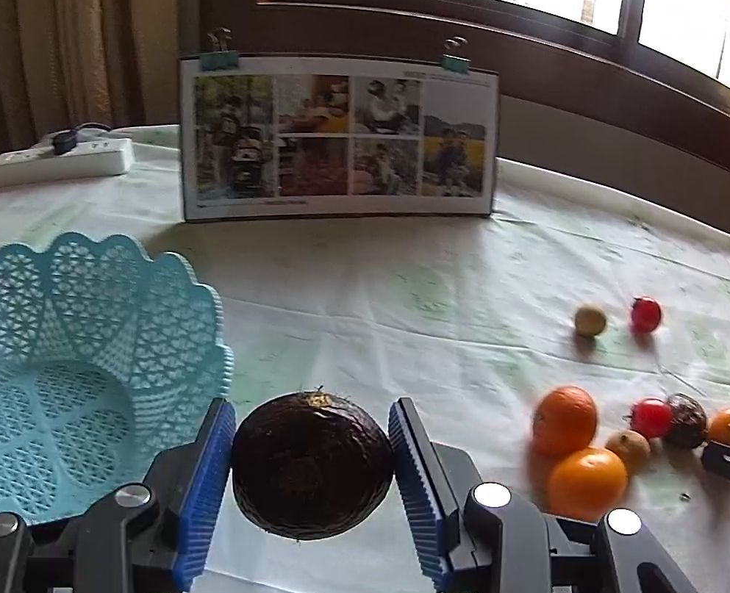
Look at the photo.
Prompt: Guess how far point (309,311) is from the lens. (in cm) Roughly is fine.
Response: 29 centimeters

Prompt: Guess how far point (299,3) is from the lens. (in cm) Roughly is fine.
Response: 67 centimeters

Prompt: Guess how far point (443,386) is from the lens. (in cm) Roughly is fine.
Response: 26 centimeters

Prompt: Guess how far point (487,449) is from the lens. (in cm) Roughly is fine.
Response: 22 centimeters

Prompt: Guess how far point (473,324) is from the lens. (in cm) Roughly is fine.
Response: 30 centimeters

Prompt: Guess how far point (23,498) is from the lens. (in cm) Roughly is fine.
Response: 15 centimeters

